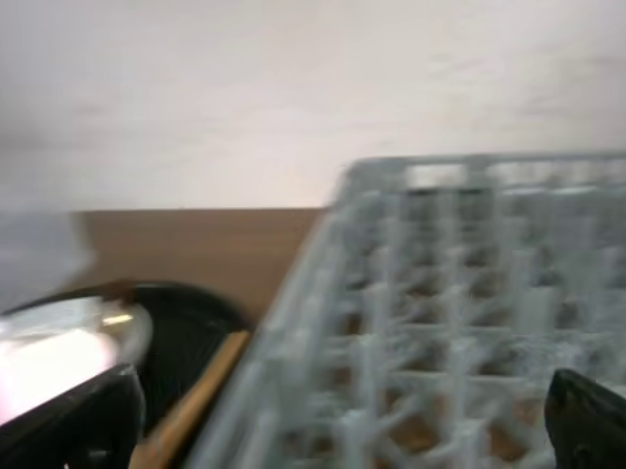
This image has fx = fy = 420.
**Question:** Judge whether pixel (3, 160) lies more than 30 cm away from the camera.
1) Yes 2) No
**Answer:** 1

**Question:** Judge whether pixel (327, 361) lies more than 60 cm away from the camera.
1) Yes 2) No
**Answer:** 2

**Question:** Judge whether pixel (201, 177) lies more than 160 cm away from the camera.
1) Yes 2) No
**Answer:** 2

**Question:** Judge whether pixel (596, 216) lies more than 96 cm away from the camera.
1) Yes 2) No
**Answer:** 2

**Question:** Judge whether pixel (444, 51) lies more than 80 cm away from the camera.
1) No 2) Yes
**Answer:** 1

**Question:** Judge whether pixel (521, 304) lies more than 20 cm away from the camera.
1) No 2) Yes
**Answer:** 2

